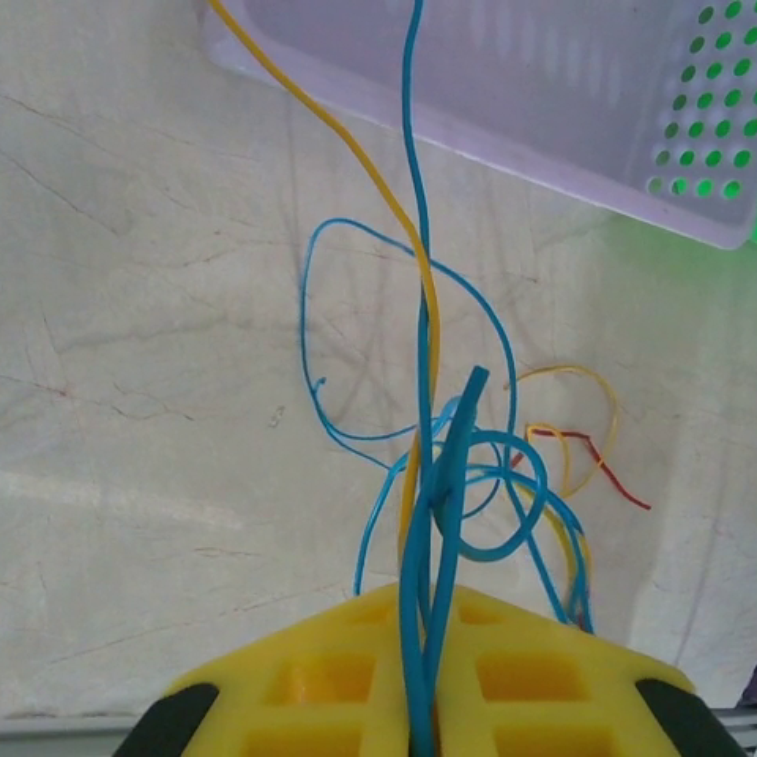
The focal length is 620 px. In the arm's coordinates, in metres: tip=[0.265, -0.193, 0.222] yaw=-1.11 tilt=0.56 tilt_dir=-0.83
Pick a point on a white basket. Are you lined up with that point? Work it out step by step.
White basket: pixel (642, 109)
Going straight down, the gripper lands at: (166, 340)
Gap right in the picture ≈ 0.258 m
Gap up in the picture ≈ 0.101 m
Picture right, in the arm's axes = (cos(yaw), sin(yaw)) = (cos(-1.11), sin(-1.11)) = (0.445, -0.896)
Picture up, in the arm's axes = (-sin(yaw), cos(yaw)) = (0.896, 0.445)
Move = gap right * picture right + gap up * picture up = 0.258 * (0.445, -0.896) + 0.101 * (0.896, 0.445) = (0.205, -0.186) m
Goal = tip + move = (0.265, -0.193) + (0.205, -0.186) = (0.470, -0.379) m
Length of the move = sqrt(0.205^2 + (-0.186)^2) = 0.277 m
Lined up (within 0.02 m)? 0.277 >= 0.02, so no
